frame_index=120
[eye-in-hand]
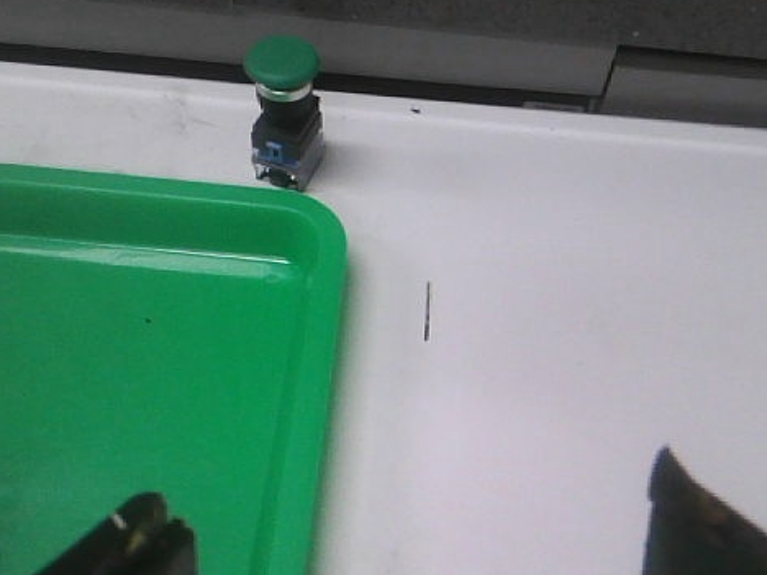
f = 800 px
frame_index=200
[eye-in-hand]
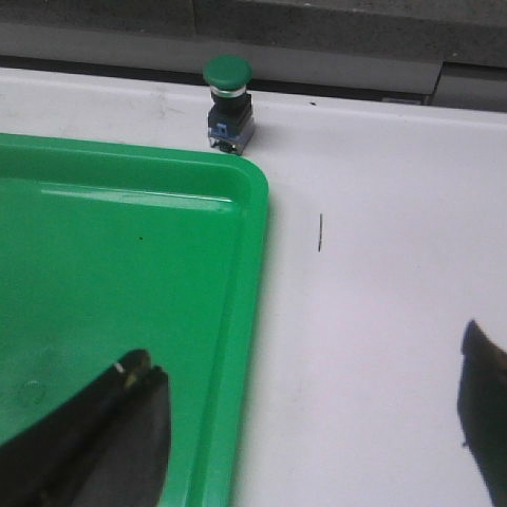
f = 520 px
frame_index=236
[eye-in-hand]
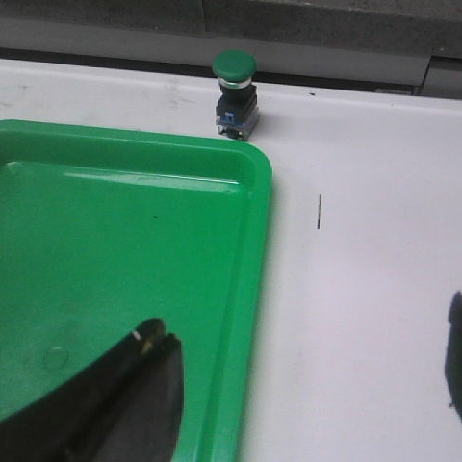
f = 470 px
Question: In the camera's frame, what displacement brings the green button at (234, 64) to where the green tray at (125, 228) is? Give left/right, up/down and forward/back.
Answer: Left: 86 millimetres, down: 139 millimetres and back: 18 millimetres.

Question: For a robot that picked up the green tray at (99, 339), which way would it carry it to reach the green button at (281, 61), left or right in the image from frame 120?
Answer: Right.

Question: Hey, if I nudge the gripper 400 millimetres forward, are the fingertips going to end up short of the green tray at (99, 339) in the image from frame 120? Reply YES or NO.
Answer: NO.

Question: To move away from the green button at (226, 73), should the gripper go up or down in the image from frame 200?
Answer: Down.

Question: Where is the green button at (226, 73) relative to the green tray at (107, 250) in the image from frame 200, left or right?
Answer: Right.

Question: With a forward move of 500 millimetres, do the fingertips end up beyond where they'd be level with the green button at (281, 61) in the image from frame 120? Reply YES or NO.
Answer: YES.

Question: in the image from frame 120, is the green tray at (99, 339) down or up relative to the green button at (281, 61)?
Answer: Down.

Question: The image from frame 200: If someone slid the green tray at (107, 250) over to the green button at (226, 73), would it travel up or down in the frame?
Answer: Up.

